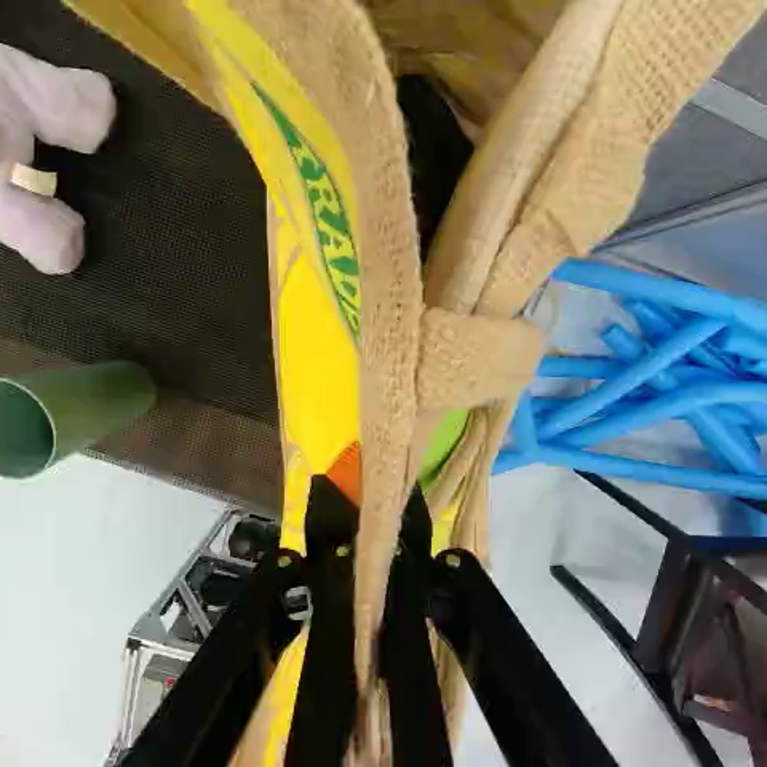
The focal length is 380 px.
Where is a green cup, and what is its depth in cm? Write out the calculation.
Location: (23, 422)
Endpoints: (51, 371), (63, 458)
Apparent size = √((63 − 51)² + (458 − 371)²) = 88 px
Physical size ≈ 7.6 cm
Distance from the camera = focal length × physical size / apparent size = 380 × 7.6 / 88 = 32.8 cm
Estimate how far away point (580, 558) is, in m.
1.23
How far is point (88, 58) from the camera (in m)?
0.39
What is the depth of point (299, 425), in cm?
27.1
